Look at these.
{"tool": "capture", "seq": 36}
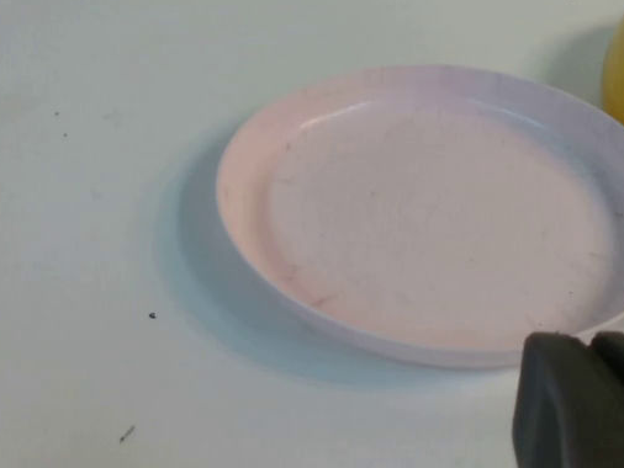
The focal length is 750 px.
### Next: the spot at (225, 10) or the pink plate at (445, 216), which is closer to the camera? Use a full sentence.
For the spot at (225, 10) versus the pink plate at (445, 216), closer to the camera is the pink plate at (445, 216).

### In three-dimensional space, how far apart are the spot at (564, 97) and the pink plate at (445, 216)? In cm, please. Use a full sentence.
distance from the spot at (564, 97) to the pink plate at (445, 216) is roughly 9.2 cm

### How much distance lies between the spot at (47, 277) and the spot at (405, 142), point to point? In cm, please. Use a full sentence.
Taking depth into account, the spot at (47, 277) and the spot at (405, 142) are 17.7 cm apart.

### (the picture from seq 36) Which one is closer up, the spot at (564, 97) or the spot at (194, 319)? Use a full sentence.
Of the spot at (564, 97) and the spot at (194, 319), the lower depth value goes to the spot at (194, 319).

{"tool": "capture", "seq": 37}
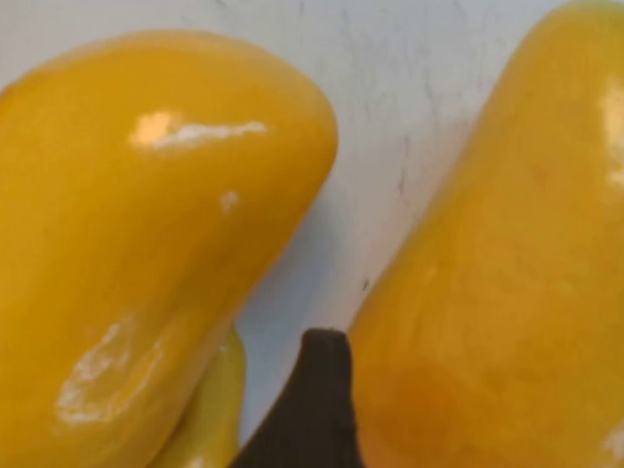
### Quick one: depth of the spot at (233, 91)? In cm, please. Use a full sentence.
The image puts the spot at (233, 91) at a depth of 12.4 cm.

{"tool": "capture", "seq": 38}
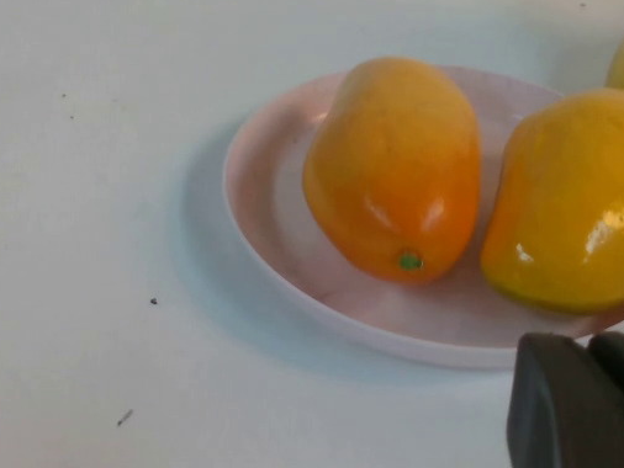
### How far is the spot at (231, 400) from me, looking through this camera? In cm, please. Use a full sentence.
The spot at (231, 400) has a depth from the camera of 25.2 cm.

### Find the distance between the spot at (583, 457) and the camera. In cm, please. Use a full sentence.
The estimated depth of the spot at (583, 457) from the camera is 7.2 cm.

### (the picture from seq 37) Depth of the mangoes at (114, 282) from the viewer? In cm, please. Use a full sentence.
Relative to the camera, the mangoes at (114, 282) sit at a depth of 12.0 cm.

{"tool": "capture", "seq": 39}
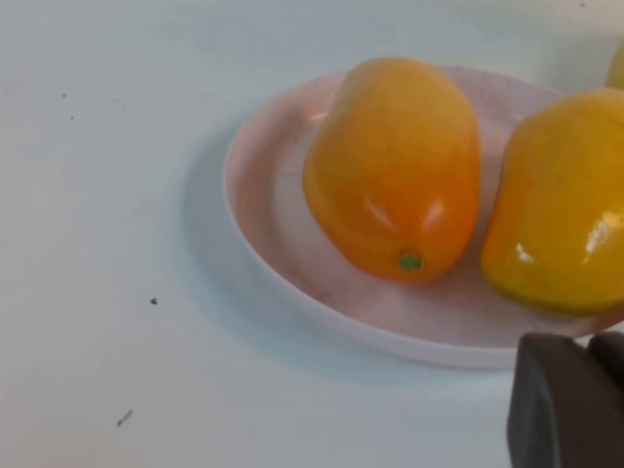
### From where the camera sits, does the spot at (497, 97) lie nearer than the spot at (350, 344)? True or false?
False.

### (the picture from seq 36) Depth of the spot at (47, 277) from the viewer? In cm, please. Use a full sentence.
The depth of the spot at (47, 277) is 29.8 cm.

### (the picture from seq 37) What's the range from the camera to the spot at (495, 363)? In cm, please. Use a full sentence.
The range from the camera to the spot at (495, 363) is 11.8 cm.

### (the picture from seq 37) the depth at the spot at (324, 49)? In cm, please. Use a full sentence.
The distance from the camera to the spot at (324, 49) comes out to 16.4 cm.

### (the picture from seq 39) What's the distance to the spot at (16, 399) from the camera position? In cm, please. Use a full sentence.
The spot at (16, 399) is at a depth of 24.7 cm.

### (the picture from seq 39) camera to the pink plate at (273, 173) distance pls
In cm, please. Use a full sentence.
The camera depth at the pink plate at (273, 173) is 34.2 cm.

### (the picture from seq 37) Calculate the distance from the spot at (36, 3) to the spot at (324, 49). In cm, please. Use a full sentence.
A string stretched from the spot at (36, 3) to the spot at (324, 49) would measure 6.5 cm.

